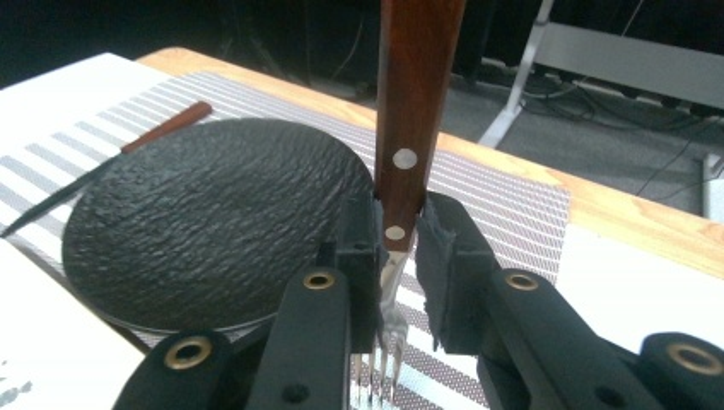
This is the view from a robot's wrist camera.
| farther from camera (the fork seen at column 408, row 154 vs the point at column 607, row 175) | the point at column 607, row 175 |
| nearer the camera, the point at column 694, row 199 or the point at column 716, row 117 | the point at column 694, row 199 |
| true distance the point at column 694, row 199 to the fork seen at column 408, row 154 | 1655 mm |
| Euclidean distance the point at column 716, row 117 to the point at column 607, row 175 | 737 mm |
| the point at column 412, row 202 camera range | 88 mm |
| the point at column 147, row 366 vs the point at column 229, row 137 farther | the point at column 229, row 137 |
| the point at column 229, row 137 → the point at column 38, row 178 length | 159 mm |
| camera range to the point at column 38, row 178 | 307 mm |
